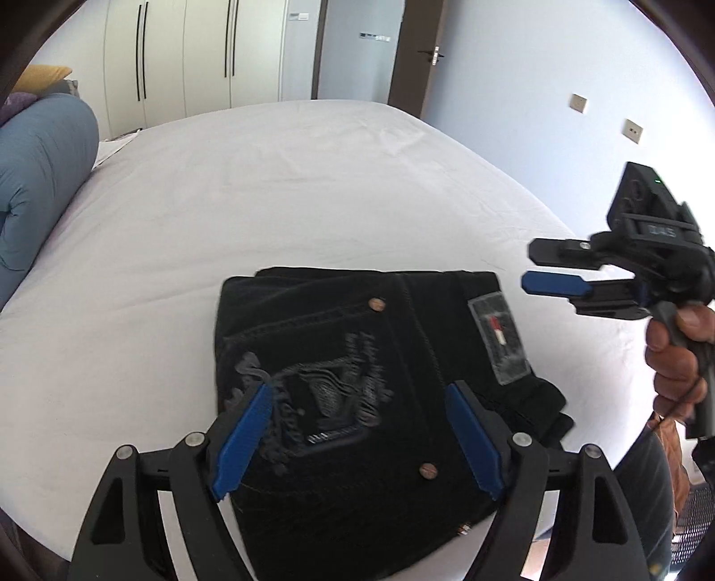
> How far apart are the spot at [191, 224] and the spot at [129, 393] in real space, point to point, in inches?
10.5 in
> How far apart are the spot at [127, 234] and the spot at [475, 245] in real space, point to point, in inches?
21.7 in
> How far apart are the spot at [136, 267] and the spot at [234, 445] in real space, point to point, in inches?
13.5 in
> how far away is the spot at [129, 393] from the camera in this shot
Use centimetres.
18.3 cm
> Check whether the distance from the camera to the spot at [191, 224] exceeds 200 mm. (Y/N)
Y
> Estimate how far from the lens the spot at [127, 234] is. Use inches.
12.9 in
